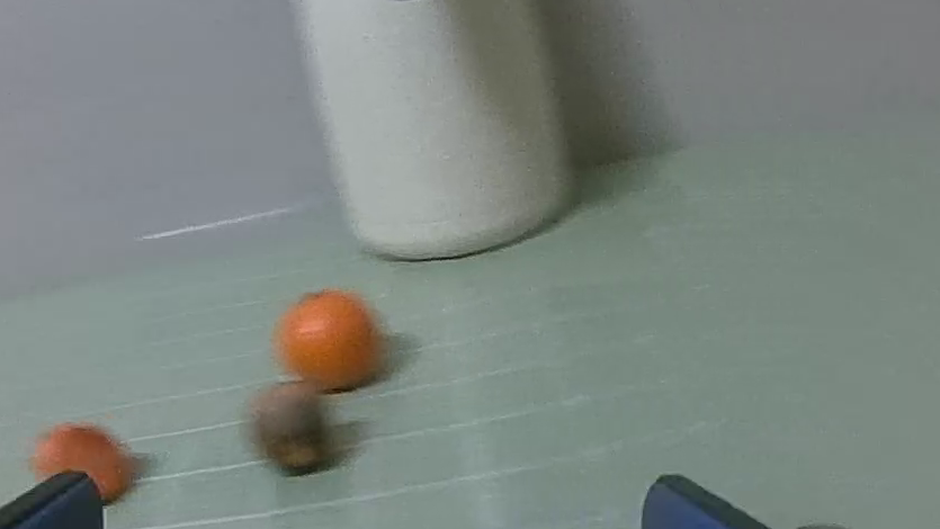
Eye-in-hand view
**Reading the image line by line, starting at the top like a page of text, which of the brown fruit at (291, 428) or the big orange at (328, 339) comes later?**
the brown fruit

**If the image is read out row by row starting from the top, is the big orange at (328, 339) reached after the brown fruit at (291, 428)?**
no

